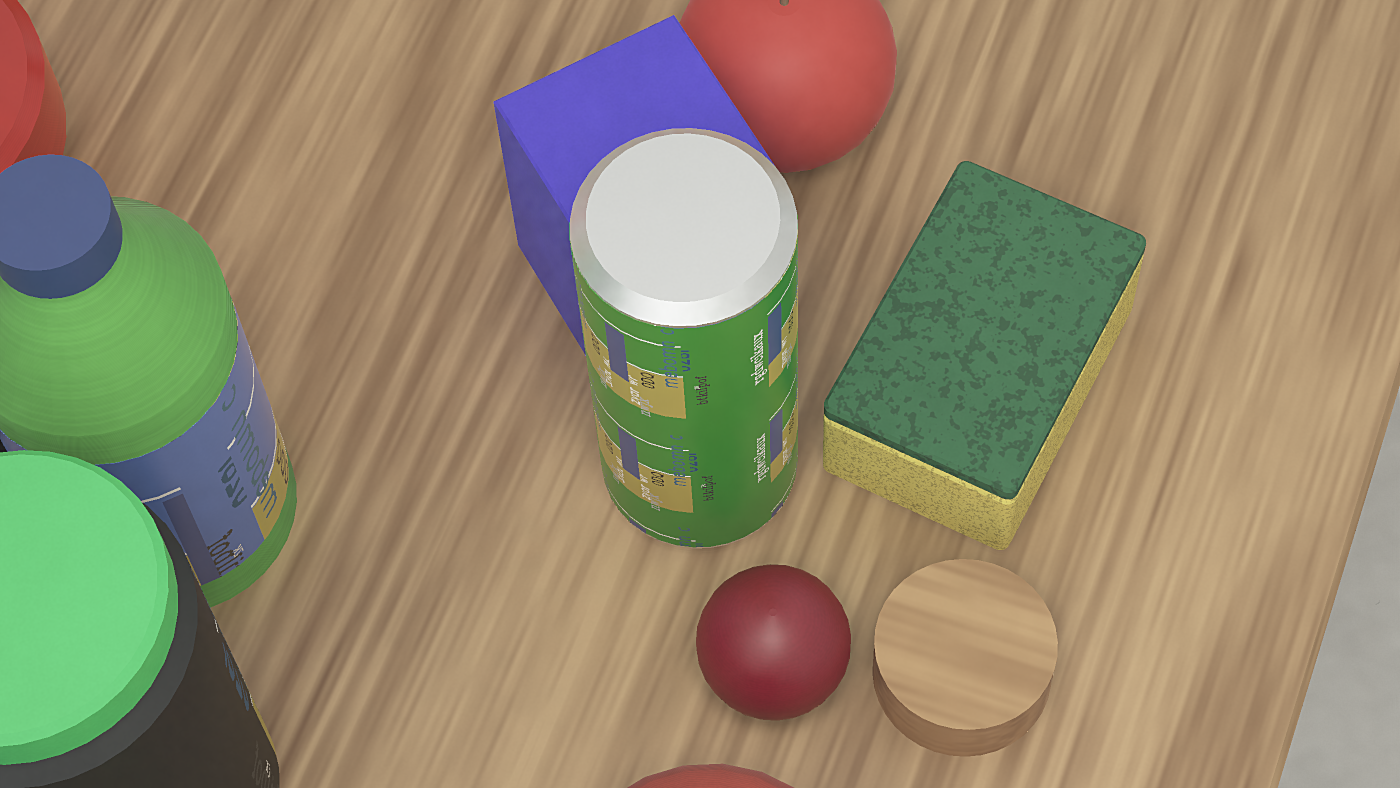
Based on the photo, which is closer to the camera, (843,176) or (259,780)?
(259,780)

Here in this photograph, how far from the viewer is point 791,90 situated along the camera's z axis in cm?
78.3

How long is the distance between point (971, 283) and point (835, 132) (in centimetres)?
6.1

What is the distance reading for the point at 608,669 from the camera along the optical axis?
0.762m

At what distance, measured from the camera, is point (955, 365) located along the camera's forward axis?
0.755 m

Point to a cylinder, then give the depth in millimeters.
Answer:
(964, 657), 739 millimeters

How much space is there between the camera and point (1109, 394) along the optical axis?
79.4 centimetres

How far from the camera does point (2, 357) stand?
0.670 m

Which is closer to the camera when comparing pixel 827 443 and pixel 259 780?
pixel 259 780

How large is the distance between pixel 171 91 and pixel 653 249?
23.9 centimetres

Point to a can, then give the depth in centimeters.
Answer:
[690, 332], 66.2 centimeters

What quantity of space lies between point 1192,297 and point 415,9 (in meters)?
0.243

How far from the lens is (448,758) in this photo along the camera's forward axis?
752 mm

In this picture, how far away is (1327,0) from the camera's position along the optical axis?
84.9 cm

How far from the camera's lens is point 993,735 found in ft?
2.417

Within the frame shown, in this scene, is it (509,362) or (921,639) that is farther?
(509,362)

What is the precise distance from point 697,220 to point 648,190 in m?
0.014

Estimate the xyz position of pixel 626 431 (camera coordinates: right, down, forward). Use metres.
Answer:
(-0.018, 0.009, 0.722)

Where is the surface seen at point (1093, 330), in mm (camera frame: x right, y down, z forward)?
(103, -17, 758)
